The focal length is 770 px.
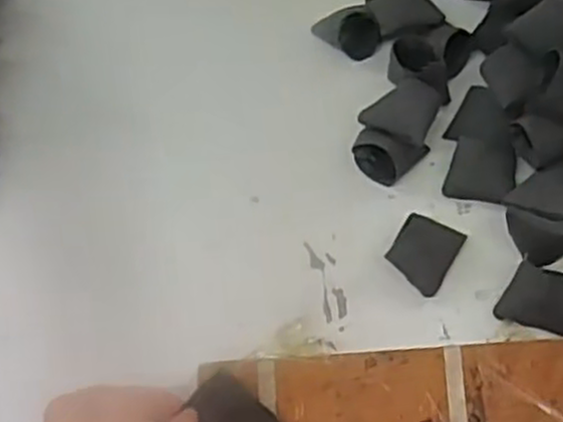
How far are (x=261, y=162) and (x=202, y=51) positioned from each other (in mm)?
94

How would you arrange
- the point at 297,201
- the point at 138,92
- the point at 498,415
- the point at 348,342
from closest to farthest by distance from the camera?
the point at 498,415 < the point at 348,342 < the point at 297,201 < the point at 138,92

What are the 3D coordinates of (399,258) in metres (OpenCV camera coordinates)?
(0.067, 0.027, 0.430)

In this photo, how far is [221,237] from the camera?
0.47 metres

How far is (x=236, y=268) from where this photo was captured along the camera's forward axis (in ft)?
1.52

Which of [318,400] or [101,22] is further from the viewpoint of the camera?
[101,22]

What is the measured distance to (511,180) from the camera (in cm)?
44.8

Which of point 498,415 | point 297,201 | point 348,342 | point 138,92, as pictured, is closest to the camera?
point 498,415

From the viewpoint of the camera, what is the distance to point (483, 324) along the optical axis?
0.42 metres

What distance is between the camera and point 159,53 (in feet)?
1.76

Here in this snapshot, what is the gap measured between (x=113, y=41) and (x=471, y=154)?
9.83 inches

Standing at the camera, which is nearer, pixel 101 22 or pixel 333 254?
pixel 333 254

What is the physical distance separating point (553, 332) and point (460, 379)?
0.199 ft

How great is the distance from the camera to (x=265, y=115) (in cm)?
50.4

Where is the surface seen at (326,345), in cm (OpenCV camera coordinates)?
(2.5, 7.3, 41.7)

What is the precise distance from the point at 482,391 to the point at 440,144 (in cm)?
16.1

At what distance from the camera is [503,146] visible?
447mm

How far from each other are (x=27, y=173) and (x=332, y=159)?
0.614ft

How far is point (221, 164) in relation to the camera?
1.622 ft

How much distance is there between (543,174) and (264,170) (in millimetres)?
169

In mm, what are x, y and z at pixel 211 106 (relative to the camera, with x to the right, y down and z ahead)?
(-42, -65, 514)

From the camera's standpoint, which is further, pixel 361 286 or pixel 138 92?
pixel 138 92

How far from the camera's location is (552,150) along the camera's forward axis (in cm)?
42.2
